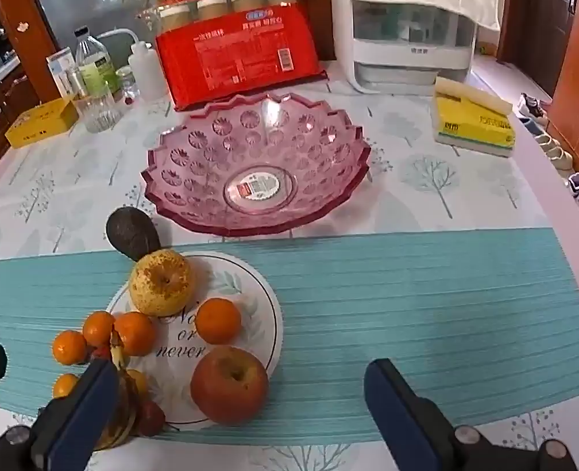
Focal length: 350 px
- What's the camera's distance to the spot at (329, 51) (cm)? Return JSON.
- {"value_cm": 71.6}
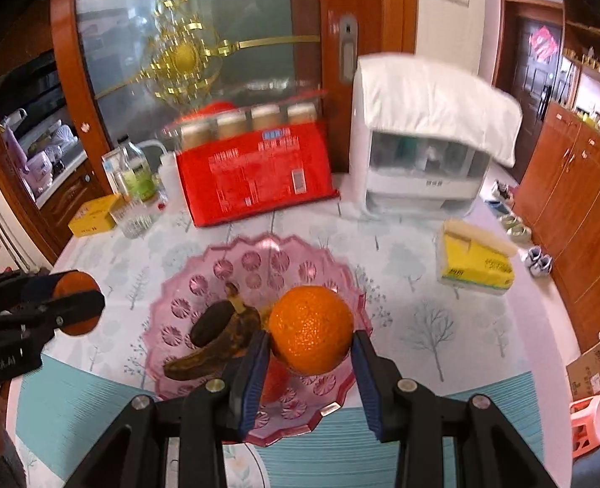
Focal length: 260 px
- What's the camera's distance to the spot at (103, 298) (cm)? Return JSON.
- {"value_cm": 12.9}
